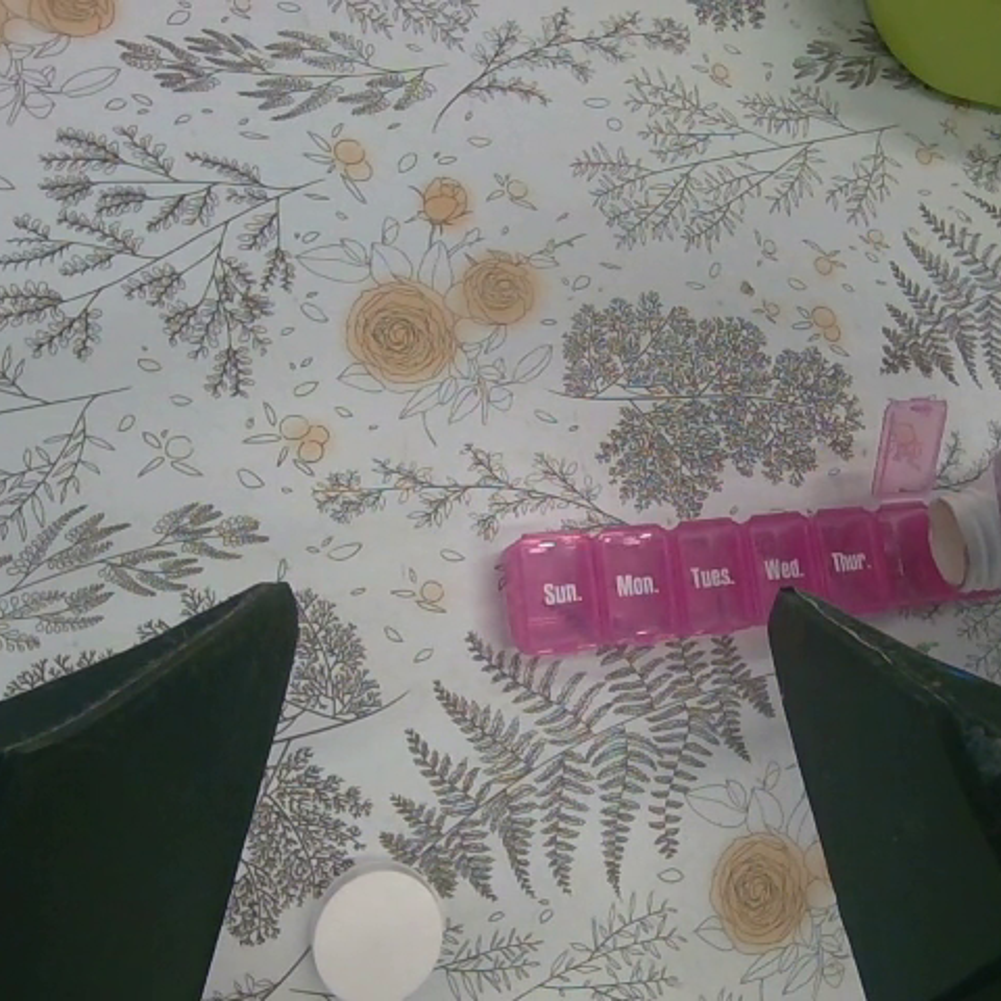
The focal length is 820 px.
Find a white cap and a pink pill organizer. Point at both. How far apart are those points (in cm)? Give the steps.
White cap: pixel (378, 926), depth ≈ 24.5 cm
Pink pill organizer: pixel (697, 578), depth ≈ 28.1 cm
Gap in the image plane ≈ 14.5 cm
Depth gap = 28.1 - 24.5 = 3.6 cm
Distance = sqrt(gap in the image plane^2 + depth gap^2) = sqrt(14.5^2 + 3.6^2) = 14.9 cm
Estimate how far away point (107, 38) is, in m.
0.282
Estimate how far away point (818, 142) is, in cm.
36.2
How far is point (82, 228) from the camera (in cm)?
26.7
